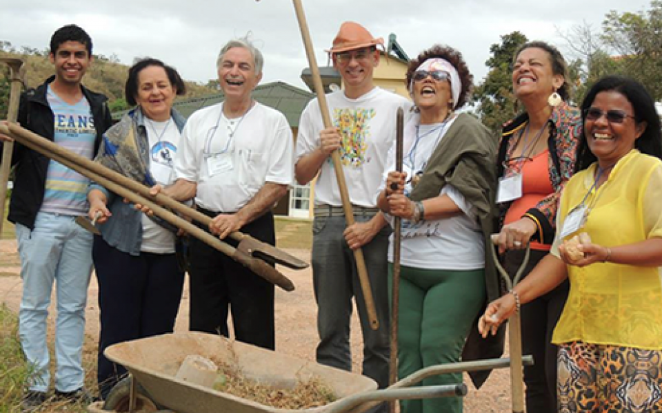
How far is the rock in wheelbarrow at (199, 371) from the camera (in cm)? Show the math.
Edges: (180, 364), (219, 377)
Real size ≈ 17.8 cm
Size in pixels = sqrt((219 - 180)^2 + (377 - 364)^2) = 41 px
Focal length ≈ 720 px
Depth = focal length * real size / size in pixels = 720 * 17.8 / 41 = 312.6 cm
